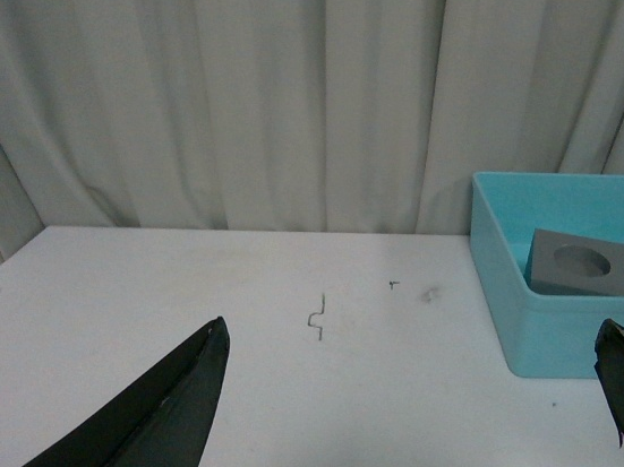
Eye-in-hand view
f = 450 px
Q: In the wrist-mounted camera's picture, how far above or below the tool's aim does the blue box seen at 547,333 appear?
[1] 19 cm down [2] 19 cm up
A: [1]
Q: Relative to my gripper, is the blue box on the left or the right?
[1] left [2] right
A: [2]
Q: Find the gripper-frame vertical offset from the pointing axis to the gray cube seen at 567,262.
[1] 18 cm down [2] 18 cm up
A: [1]
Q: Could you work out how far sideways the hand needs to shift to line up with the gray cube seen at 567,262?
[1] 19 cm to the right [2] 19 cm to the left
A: [1]
